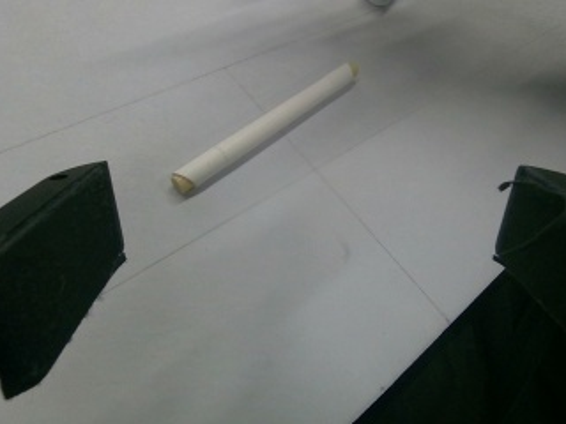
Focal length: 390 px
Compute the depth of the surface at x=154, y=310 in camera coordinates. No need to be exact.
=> Approximately 169 mm.
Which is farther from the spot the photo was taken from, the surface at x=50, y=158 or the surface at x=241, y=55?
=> The surface at x=241, y=55 is further away.
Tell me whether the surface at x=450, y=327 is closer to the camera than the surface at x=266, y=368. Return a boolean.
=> false
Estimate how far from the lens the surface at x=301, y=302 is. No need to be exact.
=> I'd say 182 mm.
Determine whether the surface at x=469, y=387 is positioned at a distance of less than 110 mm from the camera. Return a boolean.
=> false
